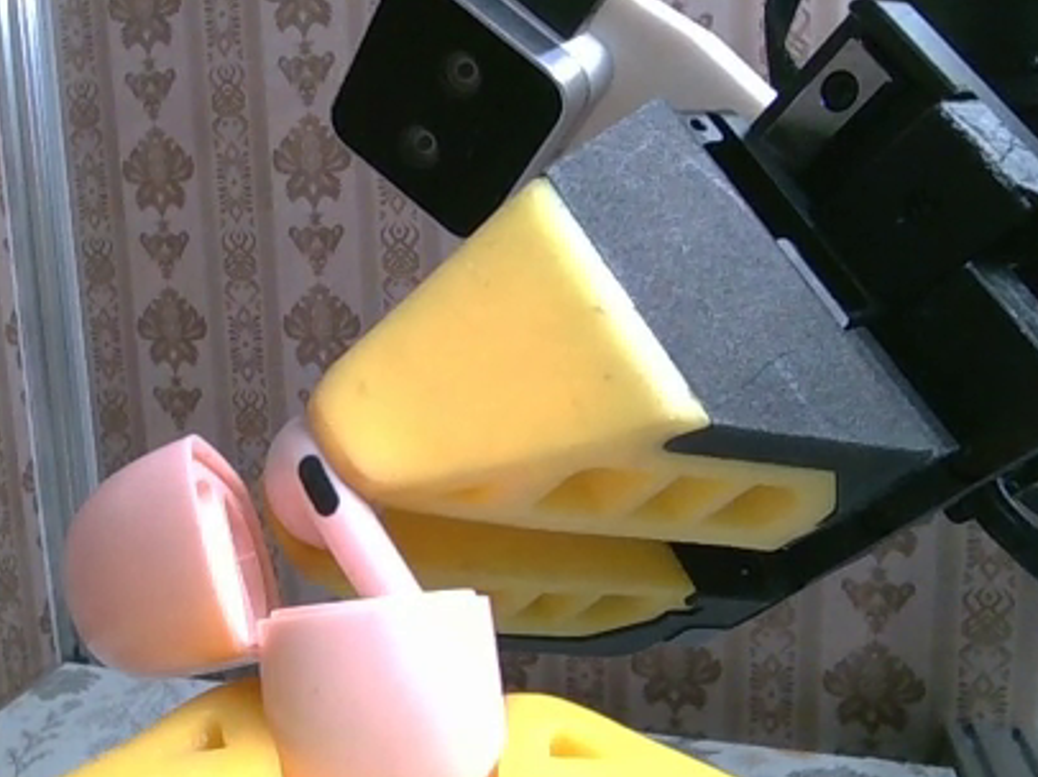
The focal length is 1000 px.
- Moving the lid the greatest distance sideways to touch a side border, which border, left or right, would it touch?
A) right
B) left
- A)
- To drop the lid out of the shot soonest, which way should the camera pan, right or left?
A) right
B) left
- A)
